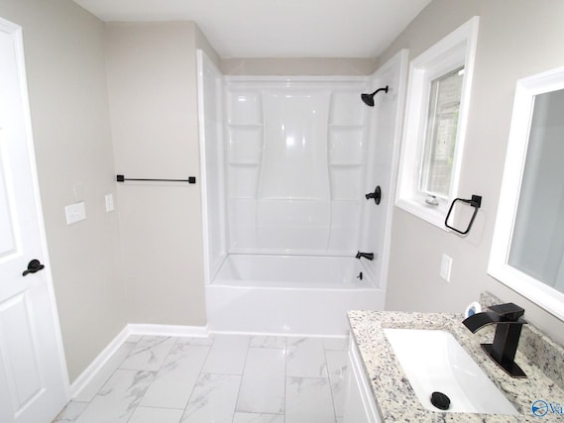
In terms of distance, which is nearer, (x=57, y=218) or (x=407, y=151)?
(x=57, y=218)

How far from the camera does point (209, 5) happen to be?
1710 mm

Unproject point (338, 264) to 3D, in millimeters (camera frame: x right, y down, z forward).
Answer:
(610, 580, 3071)

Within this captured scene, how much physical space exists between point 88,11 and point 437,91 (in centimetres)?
228

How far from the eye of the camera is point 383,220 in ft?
7.74

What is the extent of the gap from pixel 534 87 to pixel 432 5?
101 cm

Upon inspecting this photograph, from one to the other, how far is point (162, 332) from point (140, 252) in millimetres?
724

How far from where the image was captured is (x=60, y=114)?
160 cm

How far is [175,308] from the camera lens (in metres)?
2.36

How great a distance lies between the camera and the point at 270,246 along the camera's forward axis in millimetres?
3174

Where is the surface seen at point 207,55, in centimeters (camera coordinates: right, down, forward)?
(-58, -122, 221)

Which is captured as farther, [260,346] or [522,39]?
[260,346]

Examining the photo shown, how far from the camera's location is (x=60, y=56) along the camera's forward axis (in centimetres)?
159

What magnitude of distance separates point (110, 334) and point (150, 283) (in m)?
0.44

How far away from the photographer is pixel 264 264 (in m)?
3.10

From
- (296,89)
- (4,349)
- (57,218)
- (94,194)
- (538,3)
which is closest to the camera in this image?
(538,3)

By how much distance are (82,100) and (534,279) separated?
8.03 ft

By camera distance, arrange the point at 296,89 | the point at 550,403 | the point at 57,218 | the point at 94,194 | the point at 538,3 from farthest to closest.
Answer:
the point at 296,89 > the point at 94,194 > the point at 57,218 > the point at 538,3 > the point at 550,403

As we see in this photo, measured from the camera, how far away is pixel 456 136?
4.71ft

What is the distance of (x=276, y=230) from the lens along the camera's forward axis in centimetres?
315

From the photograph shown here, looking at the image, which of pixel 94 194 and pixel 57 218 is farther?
pixel 94 194

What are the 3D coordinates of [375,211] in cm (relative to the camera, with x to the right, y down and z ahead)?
(87, 0, 267)

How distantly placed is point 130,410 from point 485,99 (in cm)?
248
